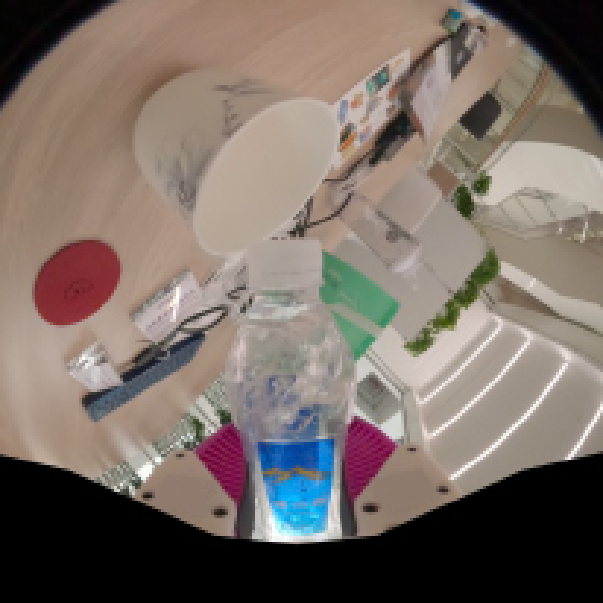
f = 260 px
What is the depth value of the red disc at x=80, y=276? Approximately 0.149 m.
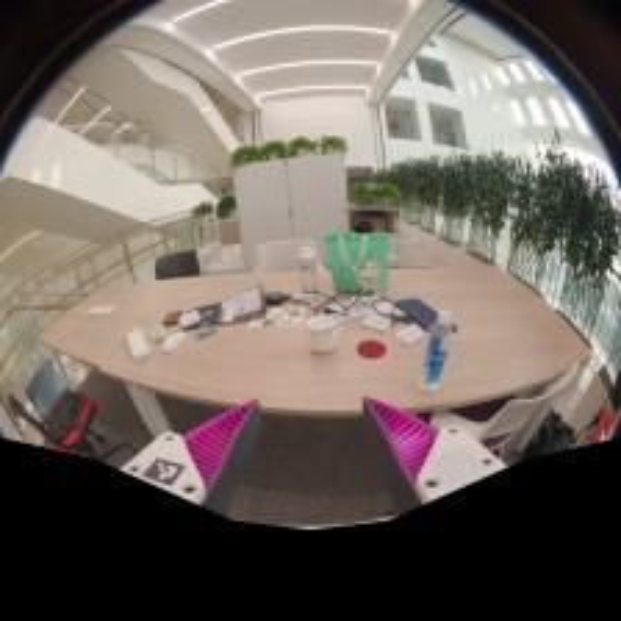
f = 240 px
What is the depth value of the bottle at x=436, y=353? Approximately 0.514 m.
